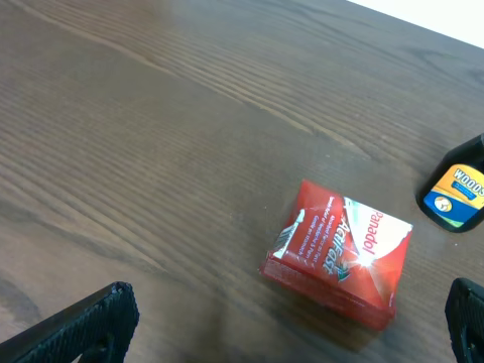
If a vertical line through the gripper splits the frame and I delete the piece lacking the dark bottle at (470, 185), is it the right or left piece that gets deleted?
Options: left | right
left
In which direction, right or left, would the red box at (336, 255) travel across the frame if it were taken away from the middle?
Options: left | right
right
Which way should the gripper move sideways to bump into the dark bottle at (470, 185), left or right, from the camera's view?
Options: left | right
right
